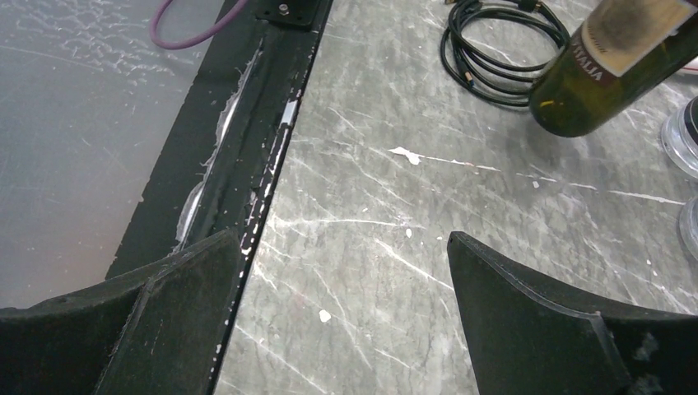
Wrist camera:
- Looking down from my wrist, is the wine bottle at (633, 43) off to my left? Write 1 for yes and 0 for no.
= 0
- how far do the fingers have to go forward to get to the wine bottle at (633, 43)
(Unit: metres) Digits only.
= 0.158
